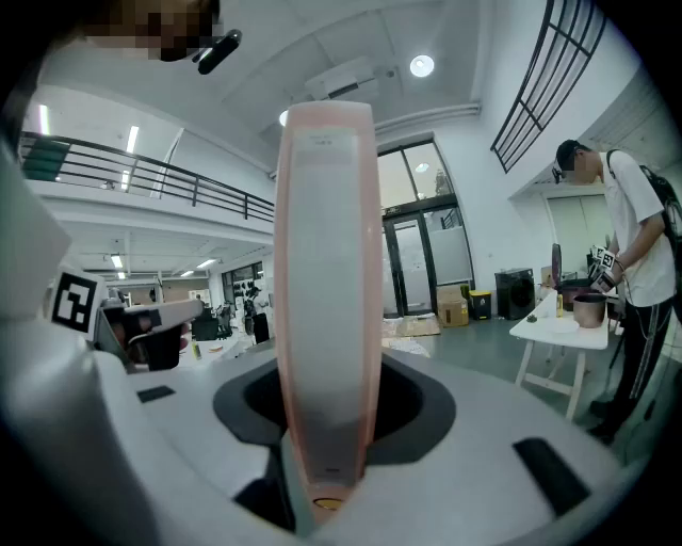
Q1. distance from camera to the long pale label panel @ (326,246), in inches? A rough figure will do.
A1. Roughly 3 inches from the viewpoint.

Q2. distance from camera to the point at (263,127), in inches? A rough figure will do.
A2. Roughly 129 inches from the viewpoint.

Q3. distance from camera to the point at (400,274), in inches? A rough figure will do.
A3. Roughly 139 inches from the viewpoint.

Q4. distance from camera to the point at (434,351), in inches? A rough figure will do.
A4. Roughly 73 inches from the viewpoint.

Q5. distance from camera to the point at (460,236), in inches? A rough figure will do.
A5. Roughly 118 inches from the viewpoint.

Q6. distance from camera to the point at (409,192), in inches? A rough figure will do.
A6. Roughly 135 inches from the viewpoint.

